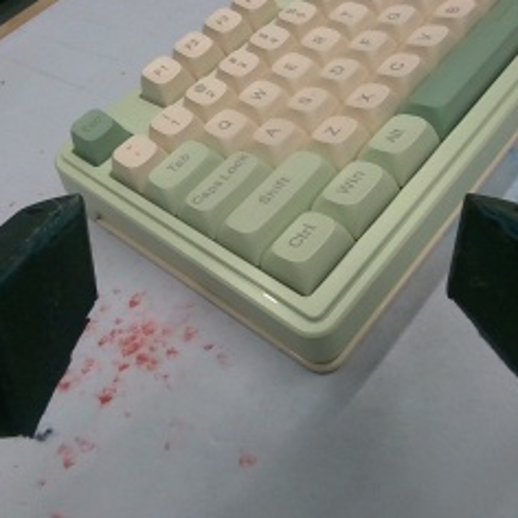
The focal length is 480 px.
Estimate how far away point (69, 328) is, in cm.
9.2
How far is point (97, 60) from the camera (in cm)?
31.1
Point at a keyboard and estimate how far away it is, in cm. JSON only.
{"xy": [277, 167], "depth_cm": 15.4}
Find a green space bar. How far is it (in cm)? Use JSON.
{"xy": [446, 95], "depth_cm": 15.3}
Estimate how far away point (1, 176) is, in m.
0.256
